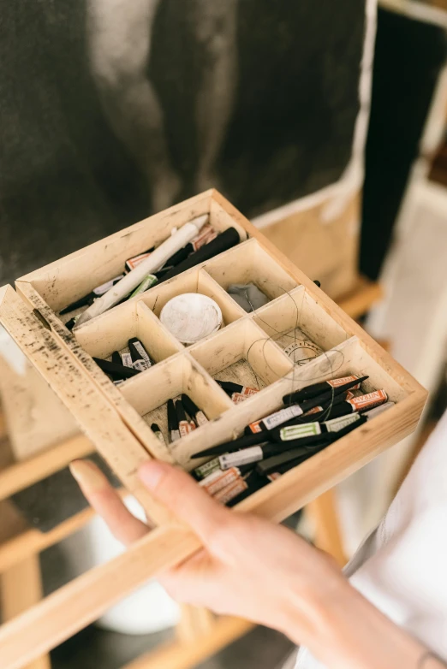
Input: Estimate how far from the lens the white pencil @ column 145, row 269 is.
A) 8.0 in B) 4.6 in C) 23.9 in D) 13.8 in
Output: C
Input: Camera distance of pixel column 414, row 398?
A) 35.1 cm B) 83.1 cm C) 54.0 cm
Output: C
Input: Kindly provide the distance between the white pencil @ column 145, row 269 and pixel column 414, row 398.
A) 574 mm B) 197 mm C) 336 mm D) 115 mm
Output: B
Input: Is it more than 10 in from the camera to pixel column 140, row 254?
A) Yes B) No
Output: A
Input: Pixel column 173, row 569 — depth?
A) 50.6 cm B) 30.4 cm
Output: A
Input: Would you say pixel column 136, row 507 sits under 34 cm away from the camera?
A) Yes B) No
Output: B
